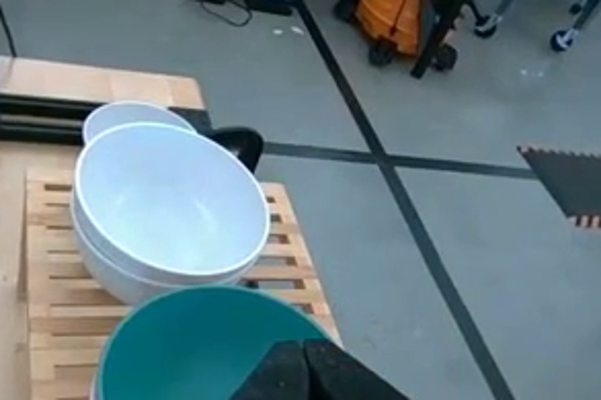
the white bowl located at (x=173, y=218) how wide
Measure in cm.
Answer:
14.6 centimetres.
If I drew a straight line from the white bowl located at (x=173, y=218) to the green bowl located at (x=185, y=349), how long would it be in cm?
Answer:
14.9 centimetres.
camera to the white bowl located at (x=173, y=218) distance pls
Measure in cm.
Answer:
54.0 centimetres.
